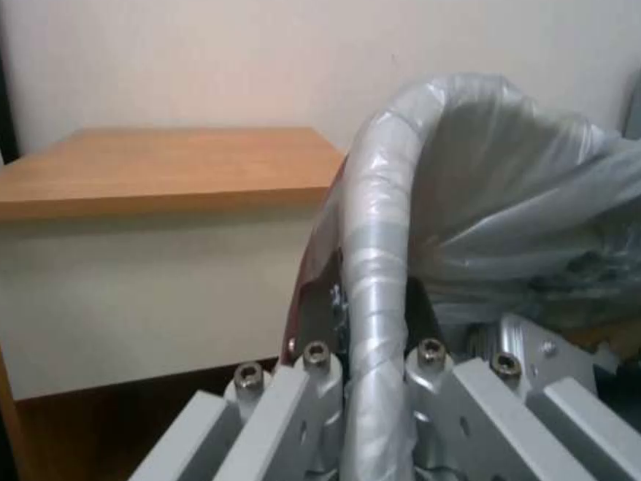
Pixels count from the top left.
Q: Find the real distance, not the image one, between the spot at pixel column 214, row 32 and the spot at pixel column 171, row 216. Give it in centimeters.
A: 35.8 cm.
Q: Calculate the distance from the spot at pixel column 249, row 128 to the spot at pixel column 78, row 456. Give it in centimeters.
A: 46.7 cm.
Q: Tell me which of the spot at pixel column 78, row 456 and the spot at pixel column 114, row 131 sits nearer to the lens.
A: The spot at pixel column 78, row 456.
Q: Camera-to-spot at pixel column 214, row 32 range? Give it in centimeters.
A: 61.1 cm.
